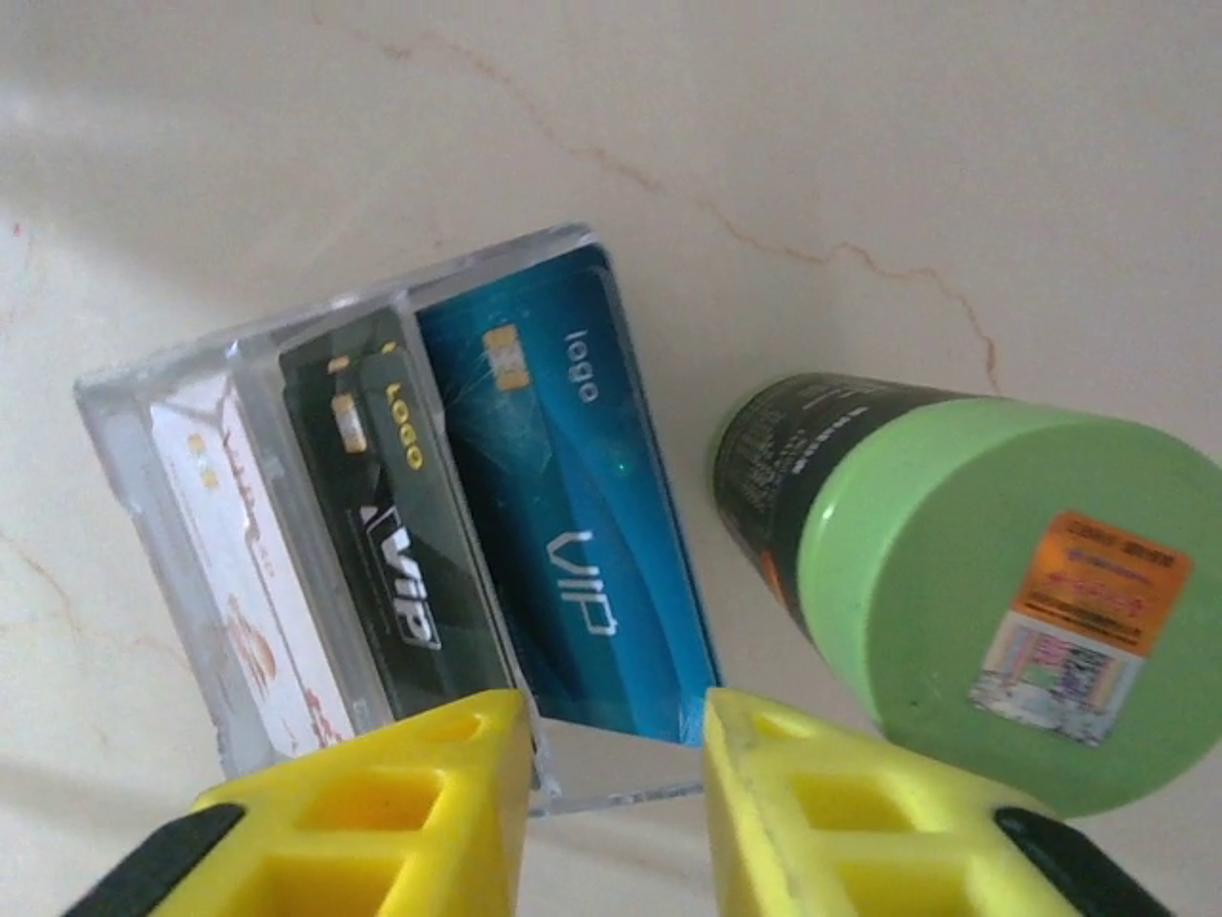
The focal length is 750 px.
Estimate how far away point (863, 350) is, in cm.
18.5
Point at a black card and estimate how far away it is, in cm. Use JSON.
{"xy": [392, 516], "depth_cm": 14.4}
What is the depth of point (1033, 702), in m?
0.087
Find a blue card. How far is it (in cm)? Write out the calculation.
Pixel: (564, 516)
Edge pixels: (500, 244), (630, 734)
Span in pixels = √((630 − 500)² + (734 − 244)²) = 507 px
True span ≈ 9.0 cm
Depth = focal length × true span / span in pixels = 750 × 9.0 / 507 = 13.3 cm
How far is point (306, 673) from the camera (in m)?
0.155
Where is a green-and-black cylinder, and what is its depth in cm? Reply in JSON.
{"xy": [993, 593], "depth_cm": 8.5}
